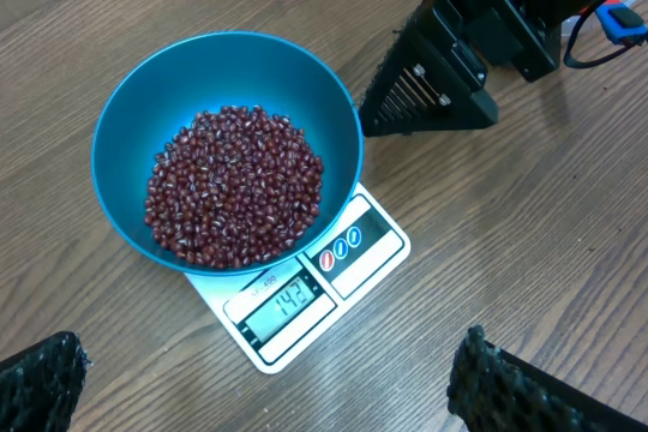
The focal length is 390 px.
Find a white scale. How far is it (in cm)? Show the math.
Pixel: (276, 305)
Edge pixels: (225, 328), (381, 207)
Size in the image = √((381 − 225)² + (328 − 207)²) = 197 px
Real size ≈ 15.2 cm
Distance from the camera = focal length × real size / size in the image = 390 × 15.2 / 197 = 30.1 cm
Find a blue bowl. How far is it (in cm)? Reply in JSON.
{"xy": [228, 67], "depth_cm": 28.9}
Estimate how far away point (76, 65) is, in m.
0.388
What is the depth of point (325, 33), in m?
0.392
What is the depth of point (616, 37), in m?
0.268
